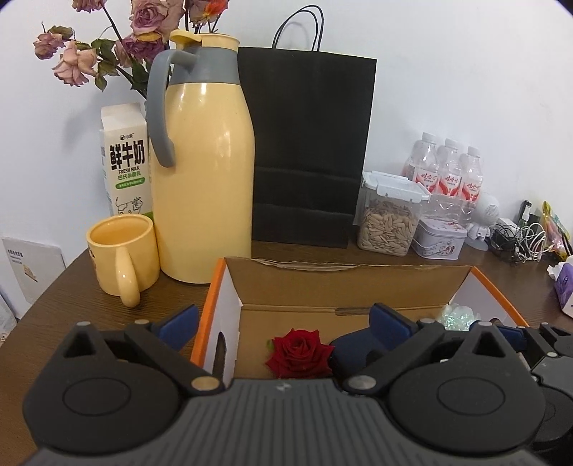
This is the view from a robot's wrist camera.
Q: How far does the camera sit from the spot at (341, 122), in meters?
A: Around 0.377 meters
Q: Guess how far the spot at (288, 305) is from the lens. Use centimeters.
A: Around 30.7 centimeters
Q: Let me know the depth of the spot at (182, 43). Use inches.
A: Around 8.6 inches
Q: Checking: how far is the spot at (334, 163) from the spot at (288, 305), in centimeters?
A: Around 23.3 centimeters
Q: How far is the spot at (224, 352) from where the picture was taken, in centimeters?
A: Around 21.1 centimeters
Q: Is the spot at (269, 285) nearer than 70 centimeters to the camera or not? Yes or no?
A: Yes
